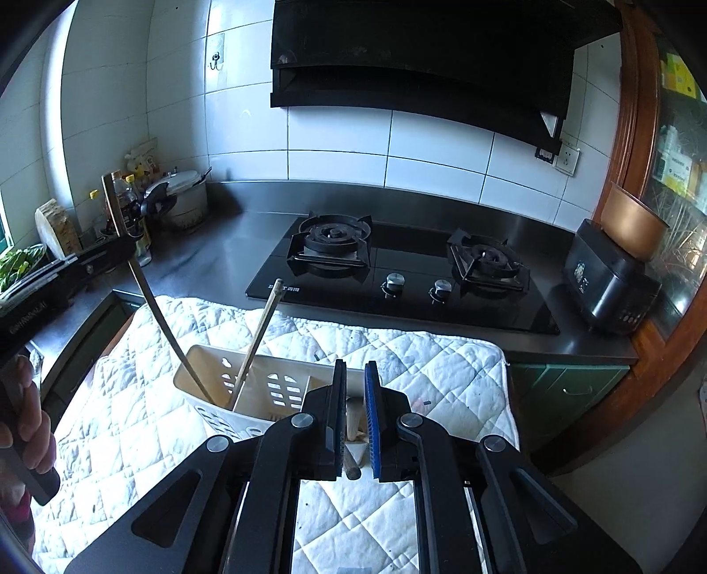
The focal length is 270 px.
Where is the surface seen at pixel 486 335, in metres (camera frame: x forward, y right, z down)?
(0.516, 0.279, 0.072)

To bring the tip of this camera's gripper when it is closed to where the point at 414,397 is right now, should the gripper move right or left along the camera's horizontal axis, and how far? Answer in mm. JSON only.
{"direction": "right", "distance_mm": 90}

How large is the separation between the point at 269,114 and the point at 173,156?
0.459 metres

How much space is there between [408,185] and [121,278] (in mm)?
949

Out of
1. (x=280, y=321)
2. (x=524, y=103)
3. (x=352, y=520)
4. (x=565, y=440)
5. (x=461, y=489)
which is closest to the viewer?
(x=461, y=489)

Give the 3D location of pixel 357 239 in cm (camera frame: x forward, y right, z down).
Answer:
(66.8, 1.3, -15.2)

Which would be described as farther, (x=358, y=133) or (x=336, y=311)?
(x=358, y=133)

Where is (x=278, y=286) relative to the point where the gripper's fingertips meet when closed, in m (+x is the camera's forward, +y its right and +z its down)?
(0.076, -0.058, -0.048)

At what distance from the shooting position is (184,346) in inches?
16.26

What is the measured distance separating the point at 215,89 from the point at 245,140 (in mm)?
247

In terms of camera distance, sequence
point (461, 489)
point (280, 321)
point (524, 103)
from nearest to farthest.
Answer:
point (461, 489) → point (280, 321) → point (524, 103)

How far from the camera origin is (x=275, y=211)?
2.975ft

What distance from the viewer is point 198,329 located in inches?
17.65

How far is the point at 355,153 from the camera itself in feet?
2.545

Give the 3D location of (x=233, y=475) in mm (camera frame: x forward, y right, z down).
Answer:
(60, -34, 49)

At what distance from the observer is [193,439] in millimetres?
292

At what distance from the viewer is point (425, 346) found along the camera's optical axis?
1.466ft

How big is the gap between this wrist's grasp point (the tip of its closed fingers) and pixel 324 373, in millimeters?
128

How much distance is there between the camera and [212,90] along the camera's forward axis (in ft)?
2.103

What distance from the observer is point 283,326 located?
0.466 meters

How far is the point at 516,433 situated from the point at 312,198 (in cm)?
86.1

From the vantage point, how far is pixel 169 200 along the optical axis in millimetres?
677

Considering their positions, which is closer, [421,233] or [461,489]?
[461,489]

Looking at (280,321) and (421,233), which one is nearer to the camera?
(280,321)

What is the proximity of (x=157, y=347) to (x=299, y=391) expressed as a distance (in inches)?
12.94

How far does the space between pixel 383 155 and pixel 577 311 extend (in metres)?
0.759

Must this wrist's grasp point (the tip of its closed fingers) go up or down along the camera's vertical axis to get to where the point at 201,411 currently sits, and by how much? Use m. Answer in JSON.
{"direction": "down", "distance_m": 0.076}
